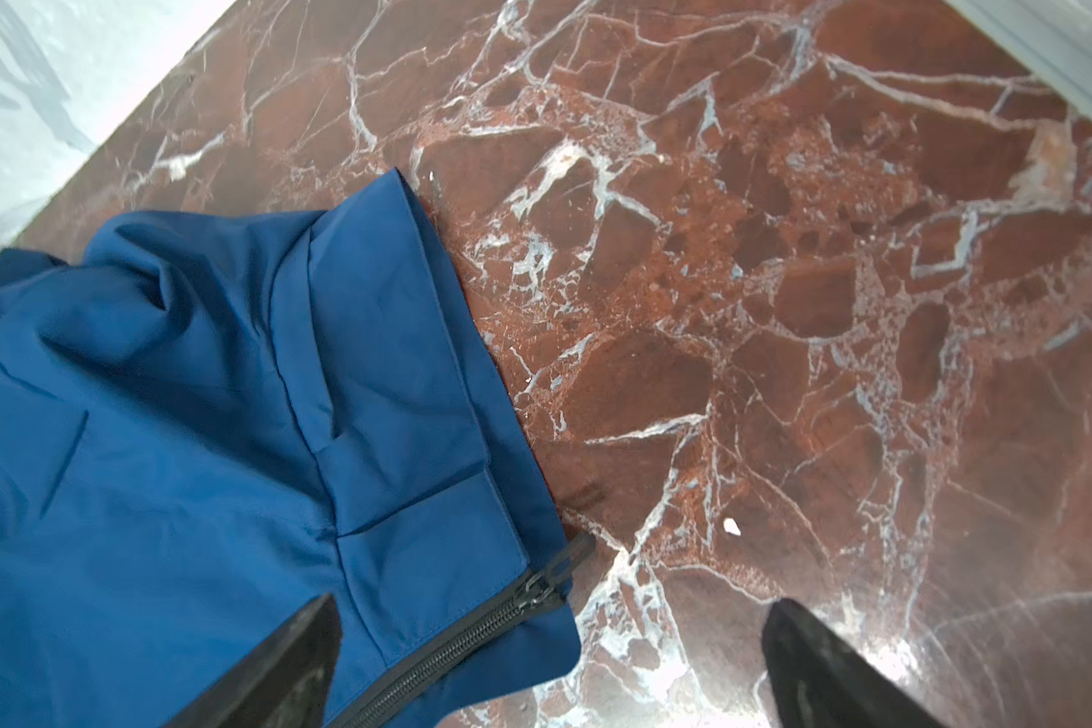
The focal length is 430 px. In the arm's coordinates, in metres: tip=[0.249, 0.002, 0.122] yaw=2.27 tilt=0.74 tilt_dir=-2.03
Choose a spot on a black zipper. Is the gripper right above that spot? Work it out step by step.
Black zipper: at (454, 654)
Going straight down, the gripper lands at: (627, 535)
Gap right in the picture ≈ -0.071 m
Gap up in the picture ≈ -0.044 m
Picture right, in the arm's axes = (cos(yaw), sin(yaw)) = (cos(2.27), sin(2.27)) = (-0.644, 0.765)
Picture up, in the arm's axes = (-sin(yaw), cos(yaw)) = (-0.765, -0.644)
Move = gap right × picture right + gap up × picture up = -0.071 × (-0.644, 0.765) + (-0.044) × (-0.765, -0.644) = (0.079, -0.026) m
New position = tip + move = (0.249, 0.002) + (0.079, -0.026) = (0.328, -0.024) m
Distance to move = √(0.079² + (-0.026)²) = 0.083 m
Lined up (within 0.02 m)? 0.083 ≥ 0.02, so no
